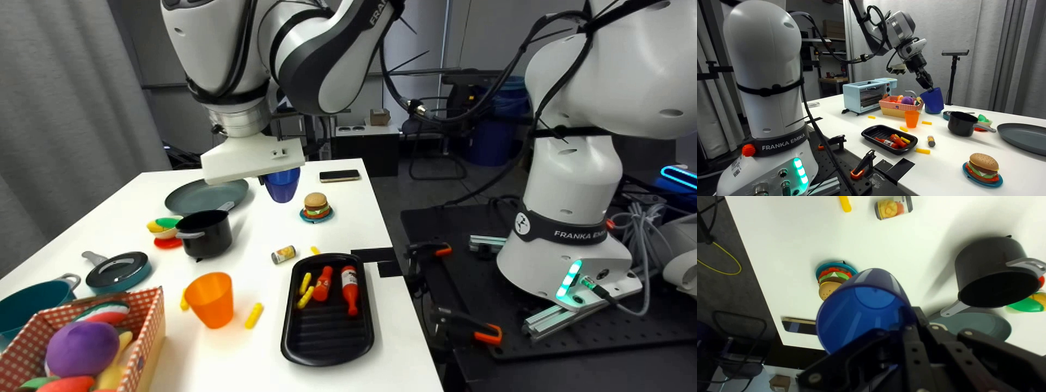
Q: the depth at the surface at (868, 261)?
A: 0.405 m
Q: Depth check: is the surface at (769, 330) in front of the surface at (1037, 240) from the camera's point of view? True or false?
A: false
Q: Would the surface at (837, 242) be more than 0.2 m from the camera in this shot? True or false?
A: true
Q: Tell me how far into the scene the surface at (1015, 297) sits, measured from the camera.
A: 0.346 m
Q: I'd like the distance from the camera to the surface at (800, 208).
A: 0.324 m
